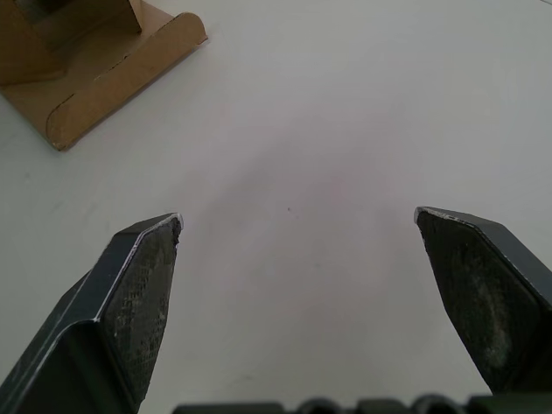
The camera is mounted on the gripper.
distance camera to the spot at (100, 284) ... 6 centimetres
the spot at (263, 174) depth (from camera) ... 15 centimetres
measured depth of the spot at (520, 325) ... 6 centimetres
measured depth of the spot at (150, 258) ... 8 centimetres
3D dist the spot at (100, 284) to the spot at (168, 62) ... 16 centimetres
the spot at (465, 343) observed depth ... 8 centimetres
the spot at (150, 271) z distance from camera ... 8 centimetres
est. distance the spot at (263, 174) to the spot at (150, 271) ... 8 centimetres
